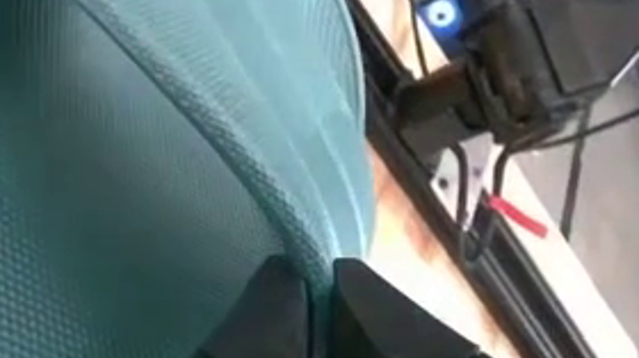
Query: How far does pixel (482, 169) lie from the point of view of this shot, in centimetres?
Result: 62.1 cm
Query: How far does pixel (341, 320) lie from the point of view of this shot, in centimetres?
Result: 8.9 cm
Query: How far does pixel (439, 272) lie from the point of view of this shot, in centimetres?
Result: 56.8 cm
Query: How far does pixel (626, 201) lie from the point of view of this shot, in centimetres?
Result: 401.4 cm
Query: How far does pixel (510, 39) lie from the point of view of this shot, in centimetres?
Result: 47.5 cm
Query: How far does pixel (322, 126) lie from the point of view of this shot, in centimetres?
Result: 13.0 cm
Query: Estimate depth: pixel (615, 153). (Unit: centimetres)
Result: 415.6 cm
